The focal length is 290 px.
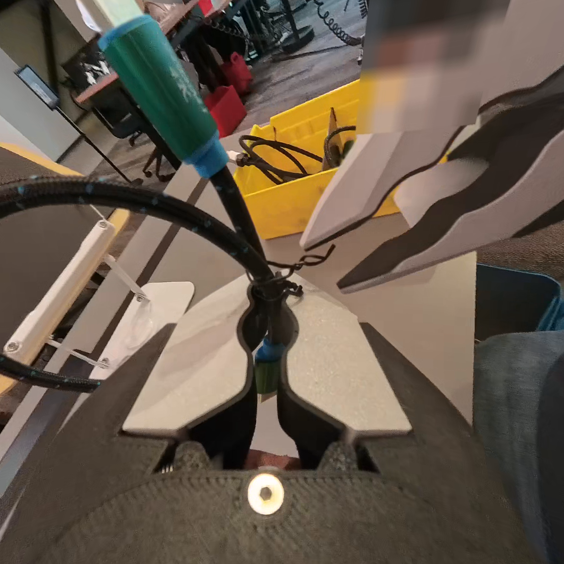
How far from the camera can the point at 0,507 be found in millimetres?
413

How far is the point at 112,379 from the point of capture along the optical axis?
0.233 ft

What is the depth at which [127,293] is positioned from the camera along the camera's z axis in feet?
2.000

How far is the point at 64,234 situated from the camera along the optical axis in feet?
1.275

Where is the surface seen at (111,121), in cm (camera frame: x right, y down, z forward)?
(-164.3, -152.3, 273.8)

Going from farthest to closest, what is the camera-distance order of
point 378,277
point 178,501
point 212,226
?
point 378,277 > point 212,226 > point 178,501

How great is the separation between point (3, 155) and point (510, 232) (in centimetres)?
60.5

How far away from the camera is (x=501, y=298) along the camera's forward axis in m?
0.743

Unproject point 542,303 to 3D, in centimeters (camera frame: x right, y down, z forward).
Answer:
(59.4, 5.2, 68.7)

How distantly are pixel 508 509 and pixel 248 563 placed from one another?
46 millimetres

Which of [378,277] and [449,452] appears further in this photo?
[378,277]

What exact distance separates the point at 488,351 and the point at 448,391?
93mm

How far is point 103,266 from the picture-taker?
7.611 feet

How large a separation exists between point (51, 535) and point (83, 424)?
2.1cm

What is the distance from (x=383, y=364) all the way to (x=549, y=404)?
0.929 ft

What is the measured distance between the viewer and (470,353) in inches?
11.00

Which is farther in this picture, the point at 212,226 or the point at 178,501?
the point at 212,226

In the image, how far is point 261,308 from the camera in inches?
4.33

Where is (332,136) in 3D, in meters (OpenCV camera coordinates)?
(0.075, -0.222, 0.458)

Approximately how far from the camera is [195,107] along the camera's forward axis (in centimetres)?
6.8

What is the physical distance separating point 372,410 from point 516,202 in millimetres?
91

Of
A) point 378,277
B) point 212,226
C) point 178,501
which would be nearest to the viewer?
point 178,501
